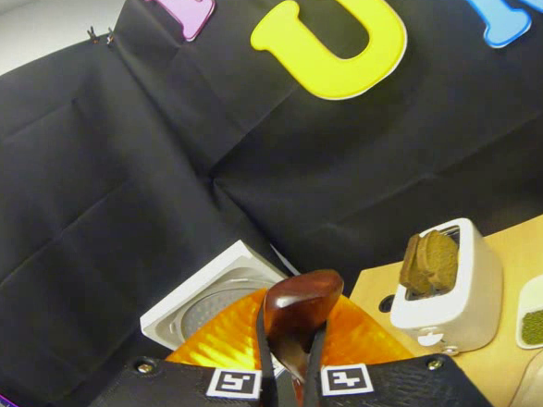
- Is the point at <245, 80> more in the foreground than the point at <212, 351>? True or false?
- False.
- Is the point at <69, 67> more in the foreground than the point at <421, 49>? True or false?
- False.
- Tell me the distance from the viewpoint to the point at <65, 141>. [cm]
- About 90.6 cm.
